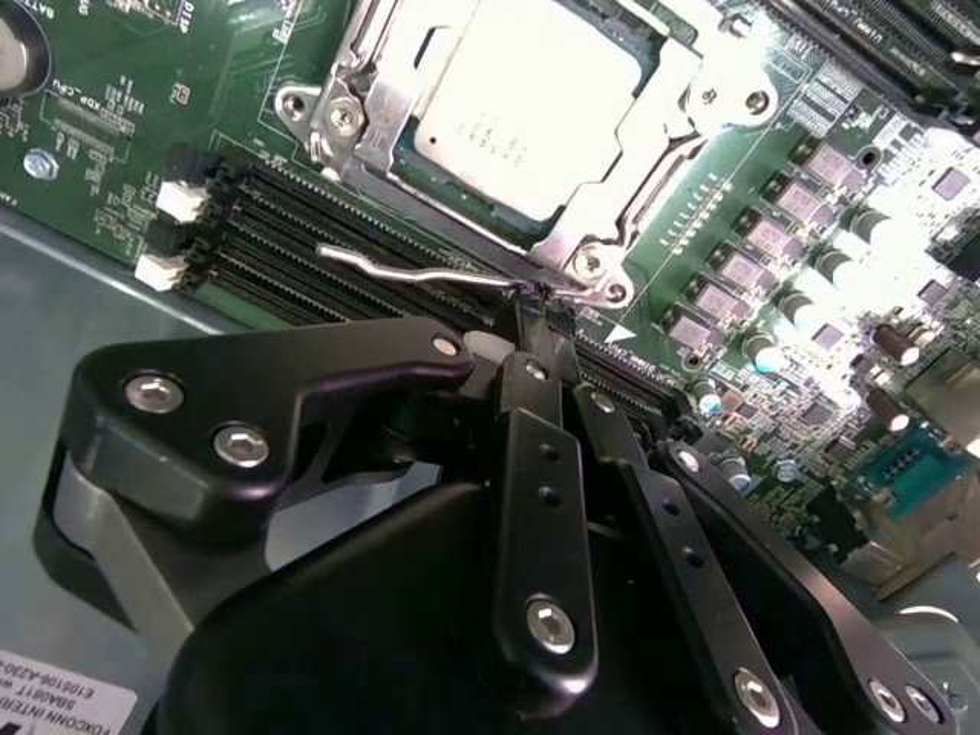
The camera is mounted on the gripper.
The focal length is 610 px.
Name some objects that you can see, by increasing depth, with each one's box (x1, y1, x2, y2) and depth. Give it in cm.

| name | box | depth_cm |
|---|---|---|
| cylindrical capacitor | [850, 210, 929, 250] | 14.6 |
| cylindrical capacitor | [815, 250, 864, 291] | 15.2 |
| cylindrical capacitor | [779, 292, 824, 335] | 15.7 |
| cylindrical capacitor | [873, 325, 920, 366] | 15.9 |
| cylindrical capacitor | [743, 334, 786, 374] | 16.4 |
| cylindrical capacitor | [691, 380, 721, 416] | 17.2 |
| cylindrical capacitor | [865, 387, 911, 433] | 17.2 |
| green motherboard | [0, 0, 980, 533] | 17.6 |
| cylindrical capacitor | [718, 456, 752, 493] | 18.7 |
| cylindrical capacitor | [773, 458, 799, 484] | 19.1 |

